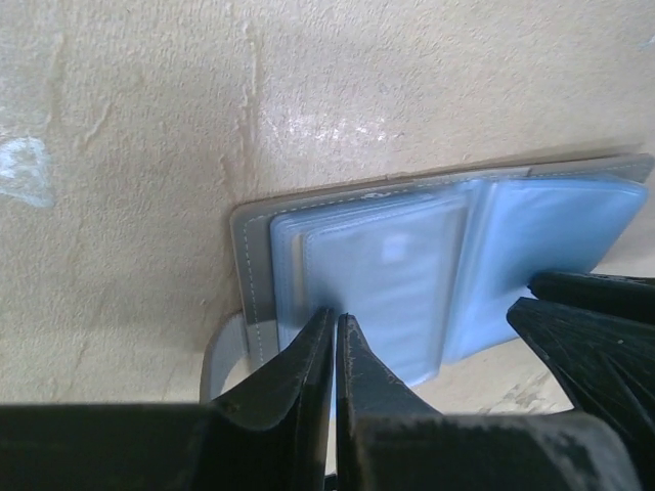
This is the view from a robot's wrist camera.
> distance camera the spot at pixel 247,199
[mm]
127 mm.
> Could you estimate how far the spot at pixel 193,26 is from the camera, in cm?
9.8 cm.
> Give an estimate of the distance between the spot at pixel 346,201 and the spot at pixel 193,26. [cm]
6.3 cm.
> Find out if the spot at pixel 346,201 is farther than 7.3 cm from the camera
Yes.
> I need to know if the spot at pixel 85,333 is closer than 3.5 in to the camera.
No.
